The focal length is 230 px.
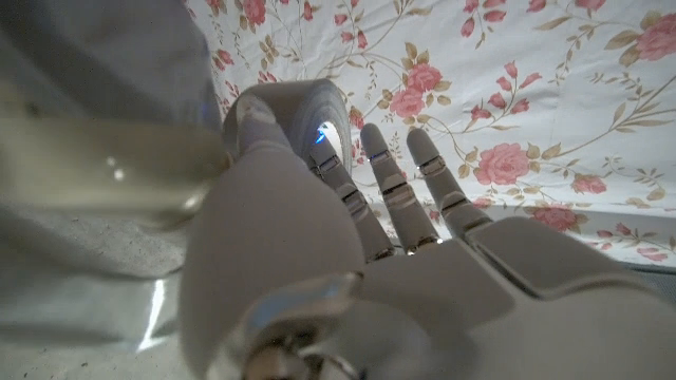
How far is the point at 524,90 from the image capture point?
35.7 centimetres

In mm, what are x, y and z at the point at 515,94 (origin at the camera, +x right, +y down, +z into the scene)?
(284, -144, 364)

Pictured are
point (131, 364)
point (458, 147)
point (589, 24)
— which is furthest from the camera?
point (131, 364)

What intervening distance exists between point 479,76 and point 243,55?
0.465 meters

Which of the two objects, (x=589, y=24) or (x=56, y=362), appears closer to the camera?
(x=589, y=24)

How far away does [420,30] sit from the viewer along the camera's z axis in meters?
0.363

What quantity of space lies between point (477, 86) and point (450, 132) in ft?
0.270

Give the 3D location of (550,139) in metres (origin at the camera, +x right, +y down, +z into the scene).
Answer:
(0.351, -0.083, 0.378)

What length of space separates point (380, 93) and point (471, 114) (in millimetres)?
163

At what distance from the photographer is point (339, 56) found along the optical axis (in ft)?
1.437

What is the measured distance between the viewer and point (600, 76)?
0.315 meters

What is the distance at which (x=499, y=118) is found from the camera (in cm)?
39.3

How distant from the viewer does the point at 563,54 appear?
31.6cm

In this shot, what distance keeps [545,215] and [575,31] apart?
0.317 meters

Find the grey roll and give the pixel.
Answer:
(290, 111)

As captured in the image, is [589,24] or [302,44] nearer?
[589,24]

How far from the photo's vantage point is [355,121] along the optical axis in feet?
1.673

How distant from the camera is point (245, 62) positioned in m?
0.528
